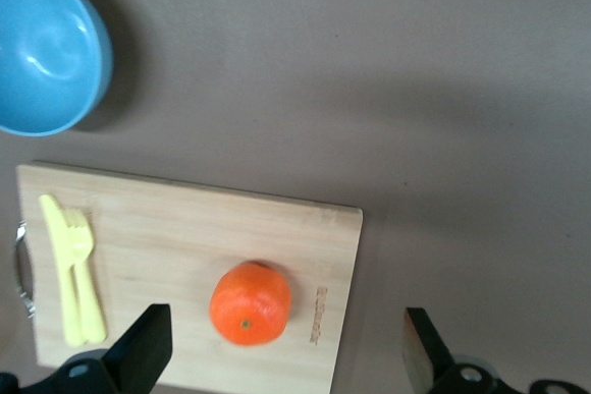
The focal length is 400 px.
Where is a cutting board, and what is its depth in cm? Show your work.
Pixel: (170, 236)
Edges: (32, 262), (345, 309)
Span in the image = √((345 − 32)² + (309 − 262)²) = 317 px
Physical span ≈ 32.5 cm
Distance = focal length × physical span / span in the image = 400 × 32.5 / 317 = 41.0 cm
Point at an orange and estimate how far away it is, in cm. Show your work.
Pixel: (252, 296)
Edges: (236, 343), (265, 266)
Span in the image = √((265 − 236)² + (343 − 266)²) = 82 px
Physical span ≈ 7.2 cm
Distance = focal length × physical span / span in the image = 400 × 7.2 / 82 = 35.1 cm
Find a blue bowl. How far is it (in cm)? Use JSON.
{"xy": [48, 52], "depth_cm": 33.9}
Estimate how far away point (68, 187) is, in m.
0.374
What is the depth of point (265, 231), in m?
0.378
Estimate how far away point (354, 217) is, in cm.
36.9
